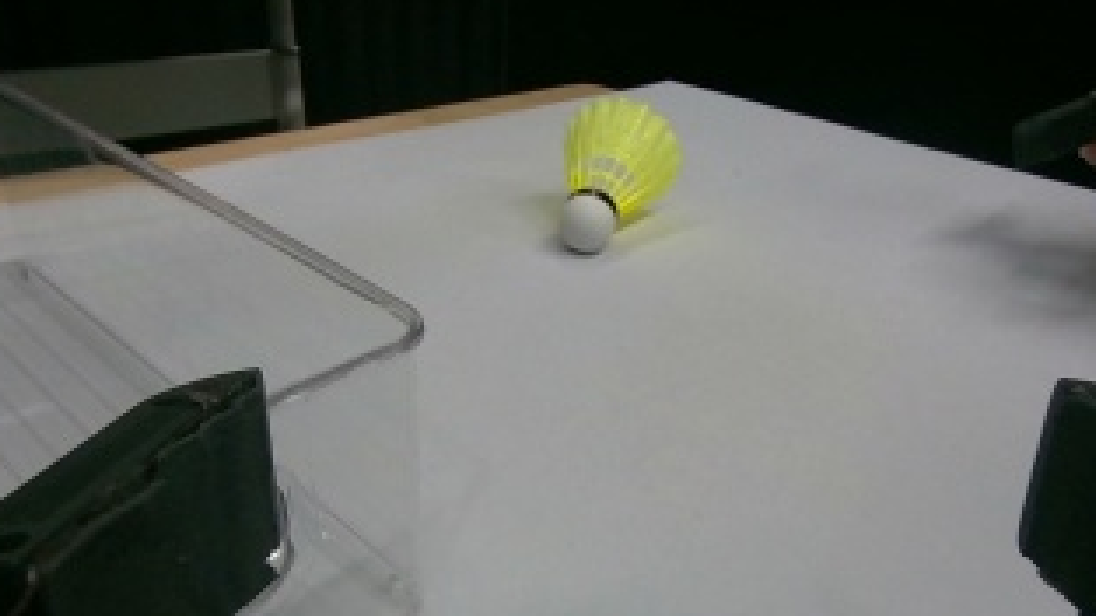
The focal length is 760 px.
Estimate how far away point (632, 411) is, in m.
0.263
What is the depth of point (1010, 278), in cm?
39.7
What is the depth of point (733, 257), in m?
0.384
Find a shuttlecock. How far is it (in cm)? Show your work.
Position in the image: (621, 148)
Edges: (619, 227), (625, 97)
Size in pixels = √((625 - 619)² + (227 - 97)²) = 130 px
True size ≈ 6.8 cm
Distance from the camera = focal length · true size / size in pixels = 760 · 6.8 / 130 = 39.8 cm
